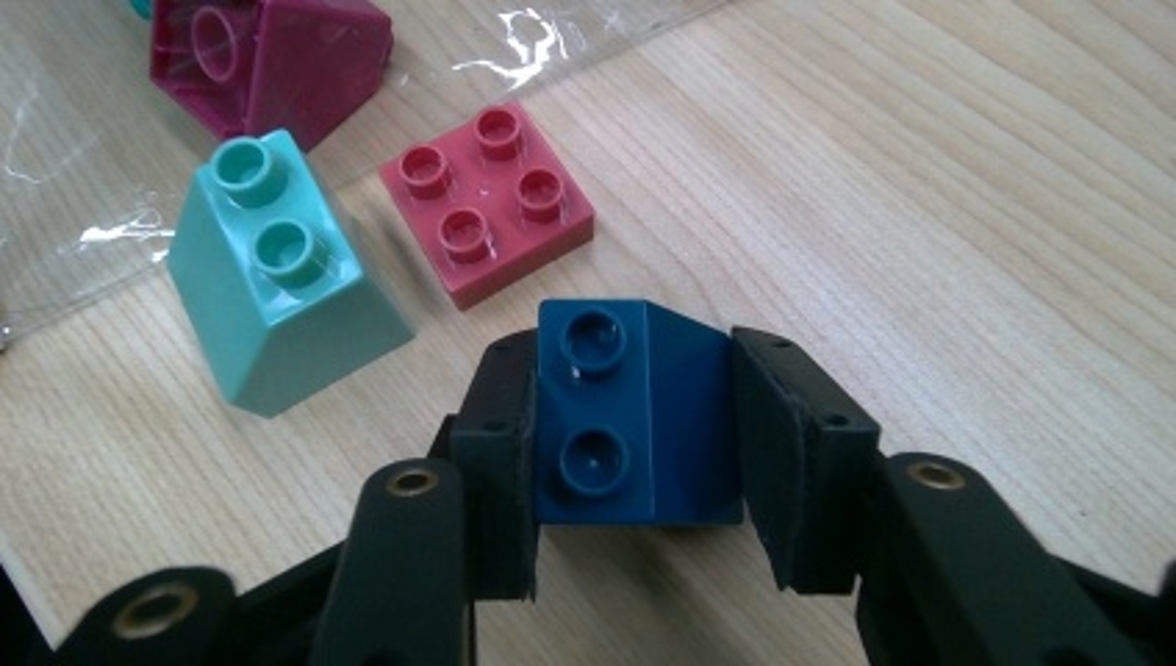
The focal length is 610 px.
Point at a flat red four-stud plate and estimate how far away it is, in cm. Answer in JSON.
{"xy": [486, 201], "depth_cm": 11.4}
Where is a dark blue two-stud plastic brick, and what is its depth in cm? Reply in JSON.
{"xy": [633, 423], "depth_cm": 7.9}
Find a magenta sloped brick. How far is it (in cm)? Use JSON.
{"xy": [270, 65], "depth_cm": 10.8}
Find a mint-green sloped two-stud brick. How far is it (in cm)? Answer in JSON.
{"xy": [284, 278], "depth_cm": 8.6}
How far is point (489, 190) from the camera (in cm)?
11.5
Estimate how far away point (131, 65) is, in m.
0.136
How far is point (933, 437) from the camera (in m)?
0.110
